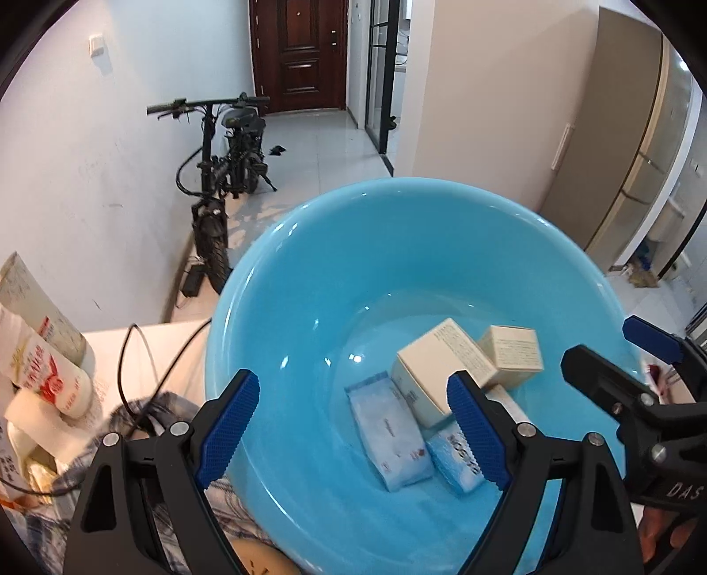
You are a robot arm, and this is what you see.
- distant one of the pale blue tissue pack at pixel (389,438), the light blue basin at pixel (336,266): the light blue basin
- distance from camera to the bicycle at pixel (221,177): 103.1 centimetres
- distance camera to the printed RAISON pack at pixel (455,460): 16.9 centimetres
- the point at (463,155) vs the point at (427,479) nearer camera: the point at (427,479)
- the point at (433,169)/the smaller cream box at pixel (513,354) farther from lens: the point at (433,169)
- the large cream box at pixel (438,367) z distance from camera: 17.9 centimetres
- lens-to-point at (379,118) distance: 193.9 centimetres
